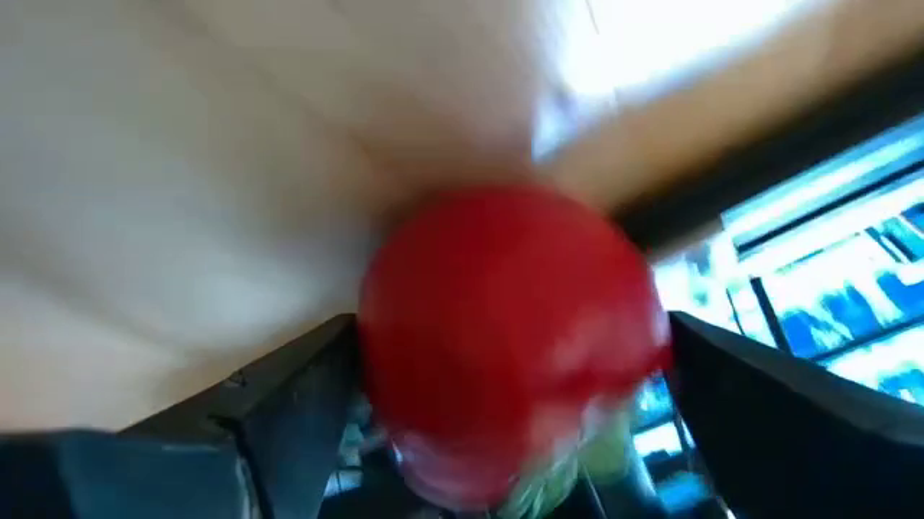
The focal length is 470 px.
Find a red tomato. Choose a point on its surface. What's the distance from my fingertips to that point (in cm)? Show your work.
Where the fingertips would meet: at (505, 339), depth: about 10.9 cm
Red tomato: at (514, 319), depth: about 8.3 cm
Forward = object depth - fingertip depth = 8.3 - 10.9 = -2.6 cm
Right of the fingertips: about -0.1 cm
Down from the fingertips: about -0.8 cm
Total distance = sqrt(forward^2 + right^2 + down^2) = sqrt((-2.6)^2 + (-0.1)^2 + (-0.8)^2) = 2.7 cm
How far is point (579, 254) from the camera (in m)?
0.090
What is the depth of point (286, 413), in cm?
7.1
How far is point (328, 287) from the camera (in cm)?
13.8
